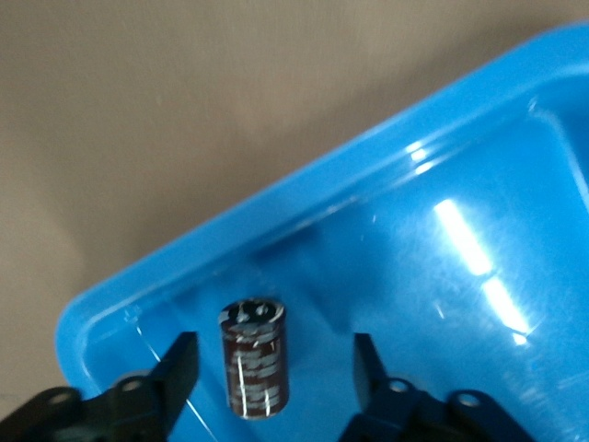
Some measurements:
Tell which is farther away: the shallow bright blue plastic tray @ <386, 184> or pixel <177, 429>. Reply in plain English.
It's pixel <177, 429>.

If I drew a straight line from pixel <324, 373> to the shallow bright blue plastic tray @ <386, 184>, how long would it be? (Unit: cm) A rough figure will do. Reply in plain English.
Looks like 10 cm.

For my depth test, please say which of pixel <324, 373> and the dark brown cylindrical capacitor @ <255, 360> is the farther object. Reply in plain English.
Pixel <324, 373> is further.

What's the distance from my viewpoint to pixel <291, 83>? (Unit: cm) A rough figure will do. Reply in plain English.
Depth: 15 cm.

